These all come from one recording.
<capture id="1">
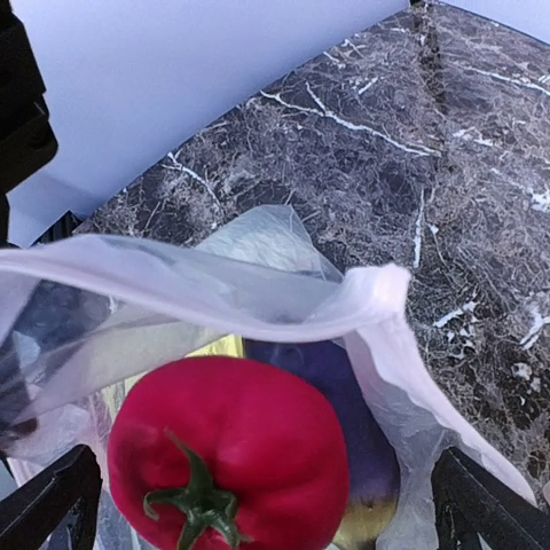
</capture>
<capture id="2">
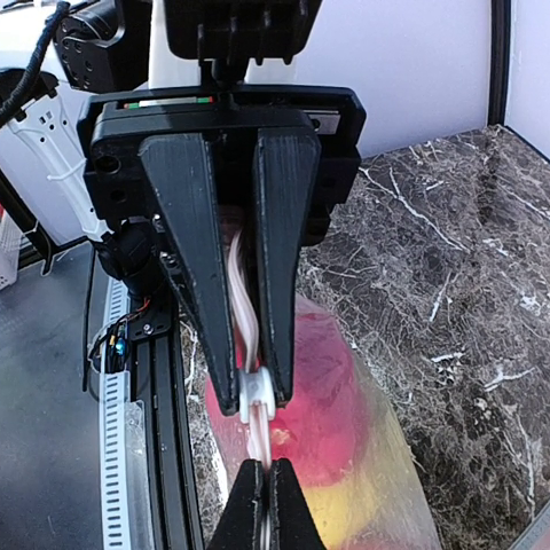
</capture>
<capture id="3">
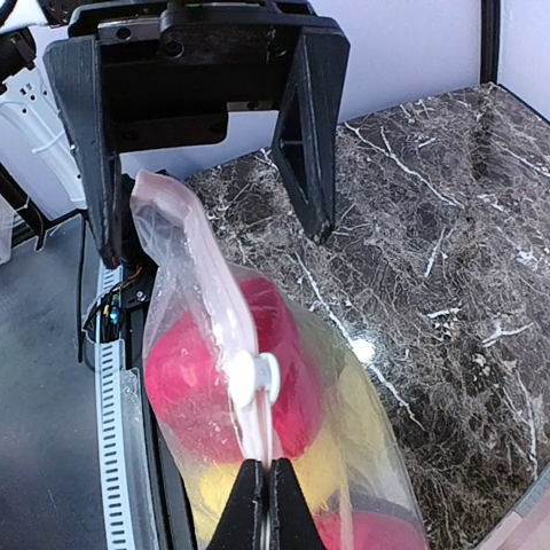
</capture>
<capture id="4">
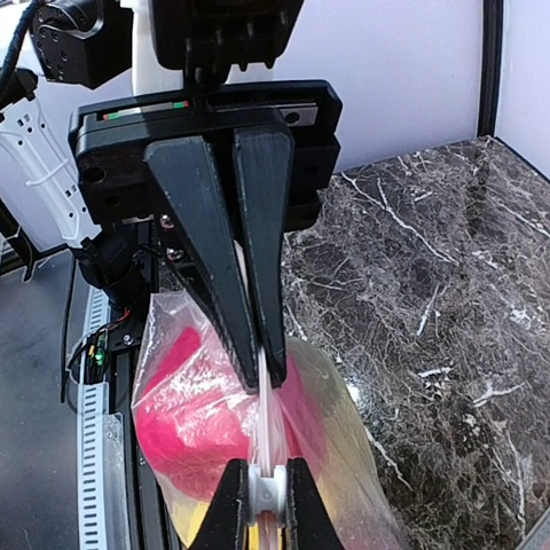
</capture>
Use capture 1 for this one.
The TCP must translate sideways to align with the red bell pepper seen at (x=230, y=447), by one centimetre left.
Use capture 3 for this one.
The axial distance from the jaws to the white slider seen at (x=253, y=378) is two centimetres.
